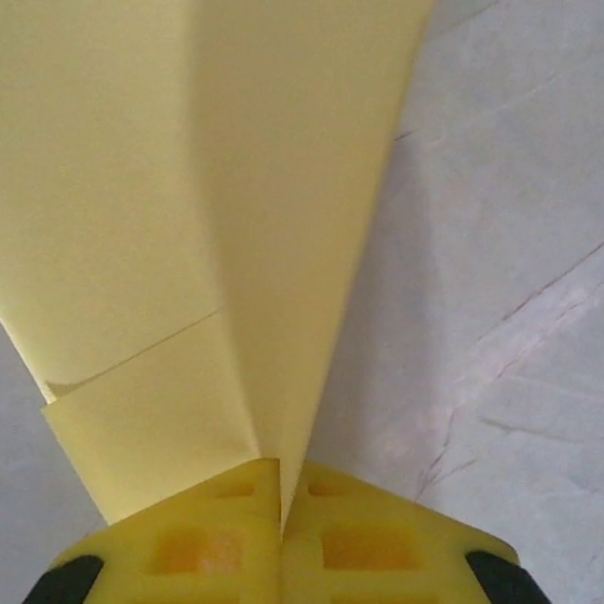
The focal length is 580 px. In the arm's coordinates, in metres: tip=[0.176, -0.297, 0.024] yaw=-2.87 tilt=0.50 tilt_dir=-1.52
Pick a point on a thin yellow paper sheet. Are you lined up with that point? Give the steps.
Thin yellow paper sheet: pixel (196, 138)
Going straight down, the gripper lands at: (275, 477)
Offset right in the picture ~ -0.013 m
Offset up in the picture ~ 0.058 m
Picture right, in the arm's axes = (cos(yaw), sin(yaw)) = (cos(-2.87), sin(-2.87)) = (-0.963, -0.268)
Picture up, in the arm's axes = (-sin(yaw), cos(yaw)) = (0.268, -0.963)
Move = offset right * picture right + offset up * picture up = -0.013 * (-0.963, -0.268) + 0.058 * (0.268, -0.963) = (0.028, -0.052) m
Target = tip + move = (0.176, -0.297) + (0.028, -0.052) = (0.204, -0.349) m
Length of the move = sqrt(0.028**2 + (-0.052)**2) = 0.059 m
Lined up (within 0.02 m)? 0.059 >= 0.02, so no
